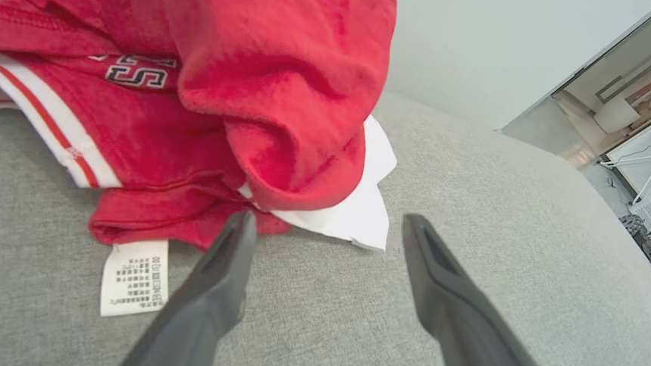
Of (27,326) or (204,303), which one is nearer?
(204,303)

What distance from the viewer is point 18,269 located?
138mm

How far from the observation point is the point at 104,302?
14.2 cm

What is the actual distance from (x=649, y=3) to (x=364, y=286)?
3.413 feet

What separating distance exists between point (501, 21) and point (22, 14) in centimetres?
81.0

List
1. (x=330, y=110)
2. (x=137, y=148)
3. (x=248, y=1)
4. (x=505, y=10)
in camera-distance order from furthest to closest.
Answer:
(x=505, y=10) > (x=137, y=148) > (x=330, y=110) > (x=248, y=1)

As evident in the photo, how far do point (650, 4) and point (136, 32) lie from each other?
1100mm

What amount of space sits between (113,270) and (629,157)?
12.131ft

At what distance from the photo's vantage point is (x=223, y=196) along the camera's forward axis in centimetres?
17.2

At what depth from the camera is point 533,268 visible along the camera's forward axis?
1.195 ft

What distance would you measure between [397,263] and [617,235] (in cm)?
61.7

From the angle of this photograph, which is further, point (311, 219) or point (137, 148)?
point (311, 219)

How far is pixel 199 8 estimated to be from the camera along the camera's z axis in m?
0.118

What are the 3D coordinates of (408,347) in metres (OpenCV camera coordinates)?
(0.046, 0.092, 0.204)

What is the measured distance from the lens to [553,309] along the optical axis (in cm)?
33.6

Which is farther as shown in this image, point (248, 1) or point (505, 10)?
point (505, 10)

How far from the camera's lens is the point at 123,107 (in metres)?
0.164

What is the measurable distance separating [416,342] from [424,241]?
140mm

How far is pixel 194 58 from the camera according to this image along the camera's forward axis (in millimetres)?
122

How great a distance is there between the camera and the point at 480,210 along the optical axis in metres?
0.375

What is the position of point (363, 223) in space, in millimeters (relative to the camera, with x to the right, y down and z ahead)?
(23, 25, 224)

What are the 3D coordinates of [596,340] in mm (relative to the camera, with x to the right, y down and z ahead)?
(259, 151, 350)

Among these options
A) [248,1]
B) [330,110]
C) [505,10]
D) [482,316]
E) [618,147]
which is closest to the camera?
[482,316]
